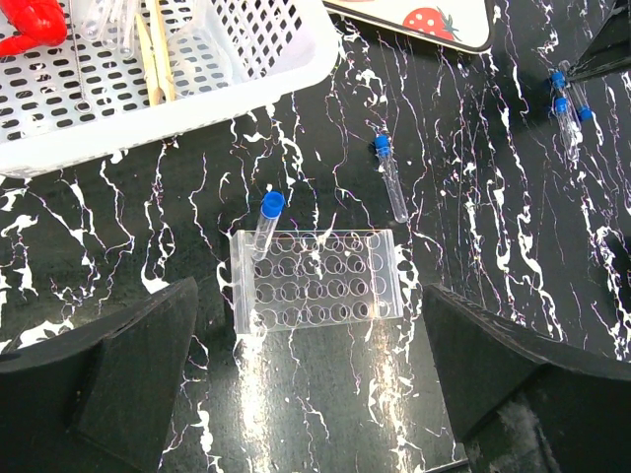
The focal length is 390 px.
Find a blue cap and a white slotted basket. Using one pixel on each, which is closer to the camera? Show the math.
Blue cap: at (272, 206), depth ≈ 23.5 cm
White slotted basket: at (279, 43), depth ≈ 29.2 cm
Comparison: 23.5 < 29.2
Closer: blue cap
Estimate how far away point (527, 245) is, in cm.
43.5
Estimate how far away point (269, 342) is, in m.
0.31
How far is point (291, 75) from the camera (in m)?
0.24
